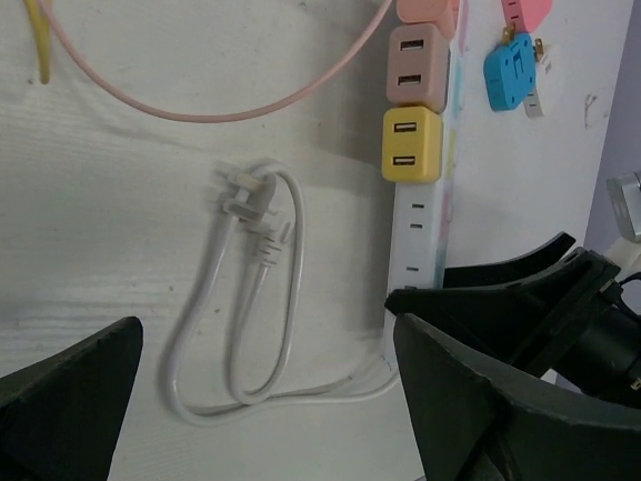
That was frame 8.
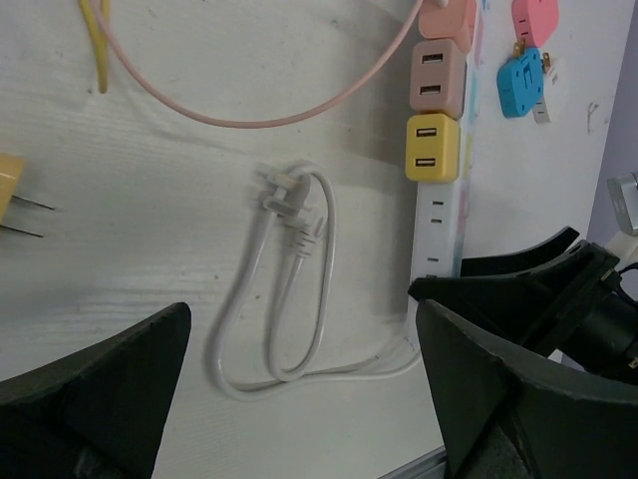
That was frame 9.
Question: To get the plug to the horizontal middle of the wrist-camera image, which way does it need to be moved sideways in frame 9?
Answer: Left

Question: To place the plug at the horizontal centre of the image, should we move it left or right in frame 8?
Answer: Left

